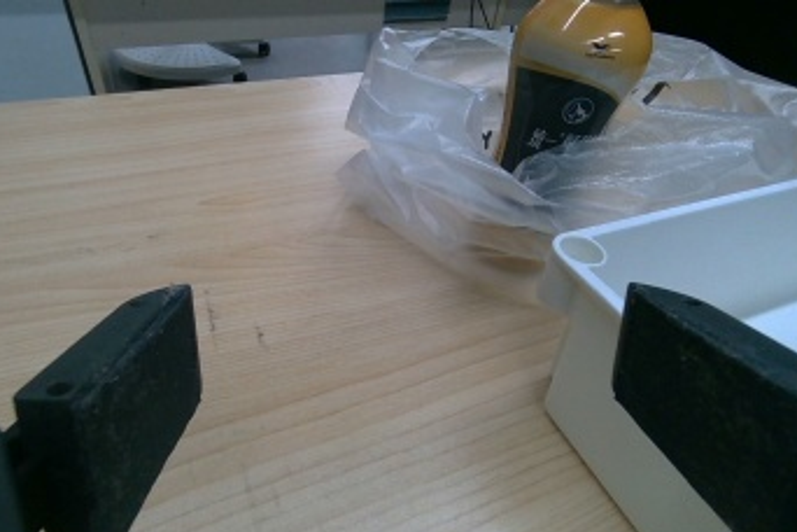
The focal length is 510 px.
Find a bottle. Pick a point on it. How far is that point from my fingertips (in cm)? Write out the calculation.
Where the fingertips would meet: at (397, 313), depth ≈ 11.4 cm
Bottle: at (581, 43), depth ≈ 20.8 cm
Forward = object depth − fingertip depth = 20.8 − 11.4 = 9.4 cm
Right of the fingertips ≈ 8.4 cm
Down from the fingertips ≈ -10.6 cm
Straight-line distance = √(forward² + right² + down²) = √(9.4² + 8.4² + (-10.6)²) = 16.5 cm
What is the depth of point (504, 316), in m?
0.265
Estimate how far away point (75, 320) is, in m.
0.244
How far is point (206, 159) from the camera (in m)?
0.360
